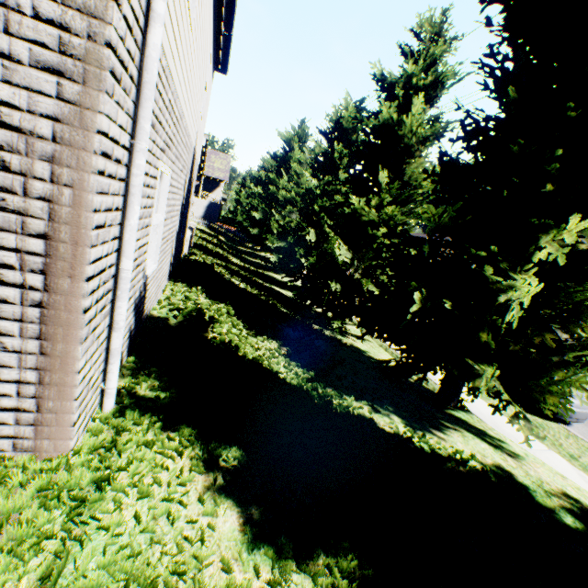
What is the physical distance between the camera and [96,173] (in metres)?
1.84

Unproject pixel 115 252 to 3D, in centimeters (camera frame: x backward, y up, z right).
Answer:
(-249, 35, -151)

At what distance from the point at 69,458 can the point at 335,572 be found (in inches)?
88.1

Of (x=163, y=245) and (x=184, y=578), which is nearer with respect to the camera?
(x=184, y=578)

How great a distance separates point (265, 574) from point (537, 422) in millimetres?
9732

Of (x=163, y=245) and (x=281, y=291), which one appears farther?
(x=281, y=291)

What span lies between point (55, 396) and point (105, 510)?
2.88ft

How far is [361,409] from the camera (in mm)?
5082

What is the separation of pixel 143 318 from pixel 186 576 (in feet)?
11.5

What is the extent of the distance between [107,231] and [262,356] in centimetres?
373

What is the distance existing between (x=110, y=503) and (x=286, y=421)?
211cm

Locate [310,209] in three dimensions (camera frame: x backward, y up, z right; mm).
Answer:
(-15164, 4383, 877)

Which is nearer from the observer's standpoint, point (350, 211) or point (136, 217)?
point (136, 217)

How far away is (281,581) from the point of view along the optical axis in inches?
81.8

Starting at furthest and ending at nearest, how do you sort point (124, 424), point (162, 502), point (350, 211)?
1. point (350, 211)
2. point (124, 424)
3. point (162, 502)

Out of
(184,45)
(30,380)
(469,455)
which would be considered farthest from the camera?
(469,455)

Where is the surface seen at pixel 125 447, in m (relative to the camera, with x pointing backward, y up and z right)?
(-2.53, -1.33, -1.45)

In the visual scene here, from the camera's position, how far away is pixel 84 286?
2.00 metres

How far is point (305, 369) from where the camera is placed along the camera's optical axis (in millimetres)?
5727

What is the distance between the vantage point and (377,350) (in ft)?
35.9

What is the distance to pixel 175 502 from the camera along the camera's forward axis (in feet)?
7.54

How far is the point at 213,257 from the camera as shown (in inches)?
714

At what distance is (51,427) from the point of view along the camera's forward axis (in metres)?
2.21
